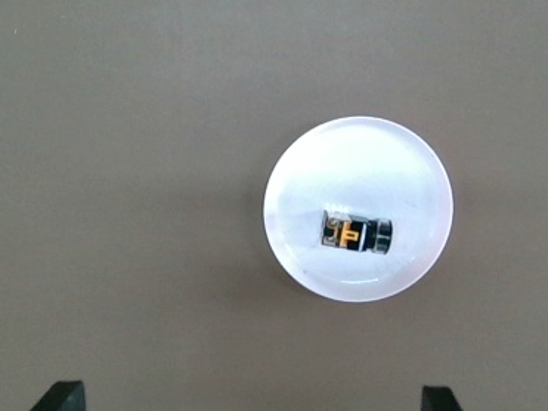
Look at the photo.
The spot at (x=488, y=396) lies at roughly 61.1 centimetres from the camera.
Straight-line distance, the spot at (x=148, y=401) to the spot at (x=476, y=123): 44.8 centimetres.
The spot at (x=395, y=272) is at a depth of 58.3 centimetres.
